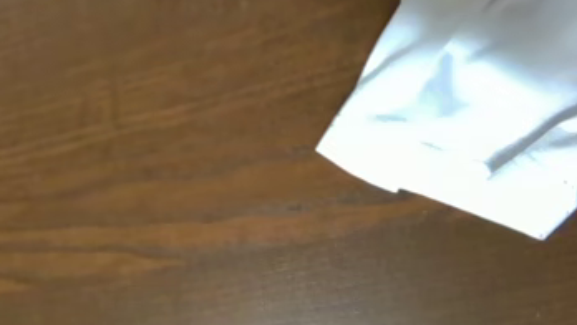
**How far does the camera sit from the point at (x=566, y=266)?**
roughly 24.9 cm

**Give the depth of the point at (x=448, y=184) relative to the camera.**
roughly 25.9 cm

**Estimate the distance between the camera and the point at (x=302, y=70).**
roughly 28.8 cm

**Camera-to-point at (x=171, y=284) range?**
roughly 29.6 cm

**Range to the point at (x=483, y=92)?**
roughly 25.1 cm

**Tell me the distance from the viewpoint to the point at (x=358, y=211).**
roughly 27.4 cm

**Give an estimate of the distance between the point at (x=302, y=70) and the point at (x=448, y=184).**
roughly 9.4 cm

